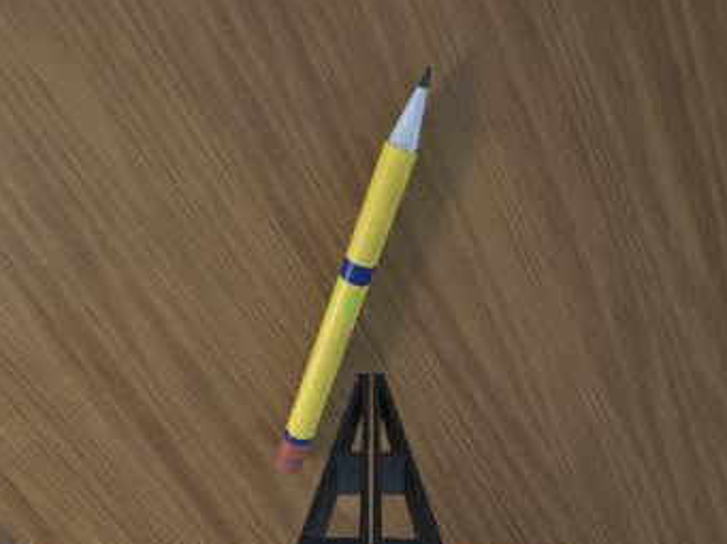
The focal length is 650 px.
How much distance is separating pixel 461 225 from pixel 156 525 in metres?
0.170

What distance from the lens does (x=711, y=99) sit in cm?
17.7

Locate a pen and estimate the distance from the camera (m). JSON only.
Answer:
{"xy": [354, 280], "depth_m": 0.194}

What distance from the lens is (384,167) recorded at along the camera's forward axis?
0.590ft

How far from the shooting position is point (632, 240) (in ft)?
0.643

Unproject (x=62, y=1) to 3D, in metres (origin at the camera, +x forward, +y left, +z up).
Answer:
(0.172, 0.080, 0.072)

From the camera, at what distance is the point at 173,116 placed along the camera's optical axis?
0.185 meters

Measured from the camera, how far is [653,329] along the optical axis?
20.9cm

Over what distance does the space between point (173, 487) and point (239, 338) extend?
7.3 cm

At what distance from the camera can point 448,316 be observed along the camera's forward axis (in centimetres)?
21.0

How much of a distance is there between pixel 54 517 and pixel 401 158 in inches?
7.83

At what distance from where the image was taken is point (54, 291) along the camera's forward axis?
0.692ft

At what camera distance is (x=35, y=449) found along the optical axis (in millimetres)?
240

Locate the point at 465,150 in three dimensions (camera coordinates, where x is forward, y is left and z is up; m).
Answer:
(0.186, -0.030, 0.035)
